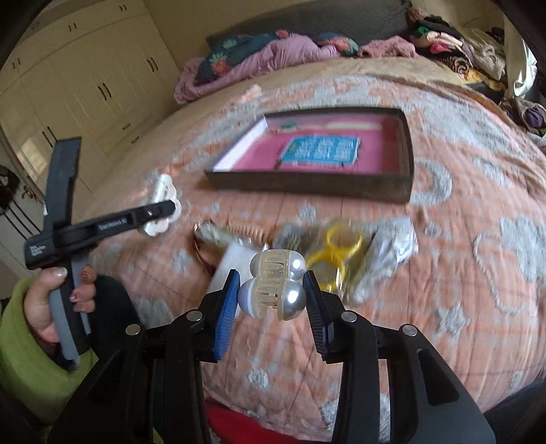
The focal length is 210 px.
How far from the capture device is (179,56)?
1956mm

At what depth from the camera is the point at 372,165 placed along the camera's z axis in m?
0.261

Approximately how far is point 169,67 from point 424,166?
313.0 centimetres

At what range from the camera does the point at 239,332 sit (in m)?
0.184

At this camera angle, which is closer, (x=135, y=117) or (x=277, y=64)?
(x=277, y=64)

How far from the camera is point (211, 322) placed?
2.81 inches

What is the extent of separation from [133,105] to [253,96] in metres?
2.019

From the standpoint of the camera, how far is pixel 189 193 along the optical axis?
36.5 cm

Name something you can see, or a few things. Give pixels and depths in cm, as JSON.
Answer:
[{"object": "bag", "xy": [336, 246], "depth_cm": 18.6}]

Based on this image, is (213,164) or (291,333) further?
(213,164)

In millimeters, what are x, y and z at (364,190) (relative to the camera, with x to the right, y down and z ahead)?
(104, -38, 215)

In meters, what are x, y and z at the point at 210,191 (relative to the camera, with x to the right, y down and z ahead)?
(-0.103, -0.056, 0.345)

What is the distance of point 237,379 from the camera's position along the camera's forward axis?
165 millimetres

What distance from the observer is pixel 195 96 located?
136.0 centimetres

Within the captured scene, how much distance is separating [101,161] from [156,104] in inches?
39.87

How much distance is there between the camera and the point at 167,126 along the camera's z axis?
1.056 metres

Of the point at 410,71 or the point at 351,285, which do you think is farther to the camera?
the point at 410,71

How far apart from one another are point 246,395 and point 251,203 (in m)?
0.239
